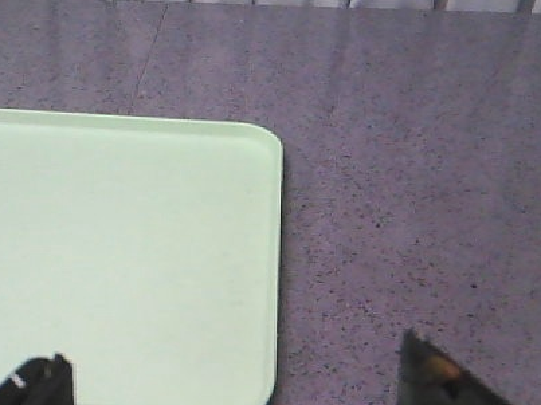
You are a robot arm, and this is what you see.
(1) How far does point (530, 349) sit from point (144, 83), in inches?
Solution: 14.4
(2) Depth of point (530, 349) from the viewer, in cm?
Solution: 35.6
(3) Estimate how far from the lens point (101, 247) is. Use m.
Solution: 0.395
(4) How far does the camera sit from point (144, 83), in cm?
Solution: 56.4
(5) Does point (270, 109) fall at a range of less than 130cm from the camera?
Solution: yep
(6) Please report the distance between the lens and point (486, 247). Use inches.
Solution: 16.5
